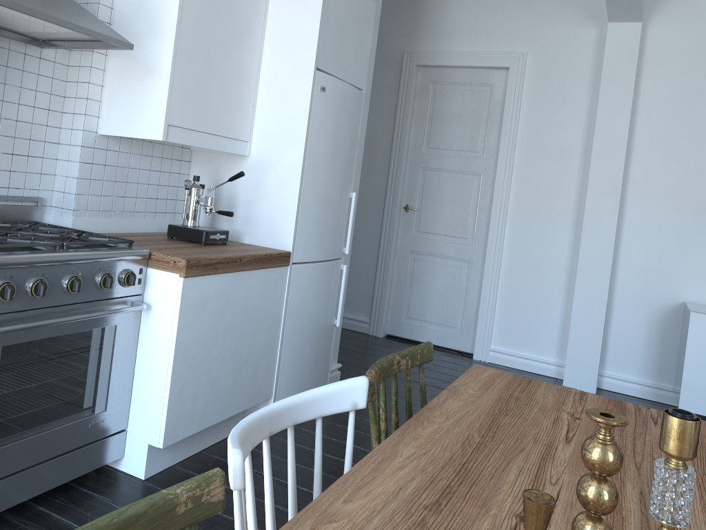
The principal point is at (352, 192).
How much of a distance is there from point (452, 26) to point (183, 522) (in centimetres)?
480

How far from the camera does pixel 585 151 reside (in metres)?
4.60

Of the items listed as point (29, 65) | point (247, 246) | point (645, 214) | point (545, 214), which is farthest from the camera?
point (545, 214)

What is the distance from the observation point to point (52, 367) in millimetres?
2067

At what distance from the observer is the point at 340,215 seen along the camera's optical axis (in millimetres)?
3460

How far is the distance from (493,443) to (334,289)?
2230 mm

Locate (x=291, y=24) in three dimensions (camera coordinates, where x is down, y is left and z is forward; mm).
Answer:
(-859, 316, 3108)

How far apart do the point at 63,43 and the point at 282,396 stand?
1.95 metres

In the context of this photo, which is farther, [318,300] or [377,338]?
[377,338]

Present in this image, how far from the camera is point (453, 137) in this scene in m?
5.10

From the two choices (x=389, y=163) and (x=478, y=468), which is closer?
(x=478, y=468)

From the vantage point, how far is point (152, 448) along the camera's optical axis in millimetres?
2391

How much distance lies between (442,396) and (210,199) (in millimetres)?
1711

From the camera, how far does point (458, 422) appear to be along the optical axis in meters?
1.41

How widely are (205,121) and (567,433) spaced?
2041 mm

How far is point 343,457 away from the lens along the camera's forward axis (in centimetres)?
279

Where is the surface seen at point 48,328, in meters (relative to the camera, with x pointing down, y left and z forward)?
(0.46, 1.02, 2.03)

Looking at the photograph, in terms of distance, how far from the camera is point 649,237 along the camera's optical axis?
439 centimetres

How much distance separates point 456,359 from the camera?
4795 mm

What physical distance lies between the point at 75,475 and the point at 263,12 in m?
2.23

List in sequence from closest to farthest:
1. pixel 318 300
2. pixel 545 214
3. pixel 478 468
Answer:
pixel 478 468, pixel 318 300, pixel 545 214

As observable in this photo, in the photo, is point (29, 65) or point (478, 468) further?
point (29, 65)

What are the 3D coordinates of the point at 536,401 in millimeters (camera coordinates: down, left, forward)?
(567, -496, 1645)
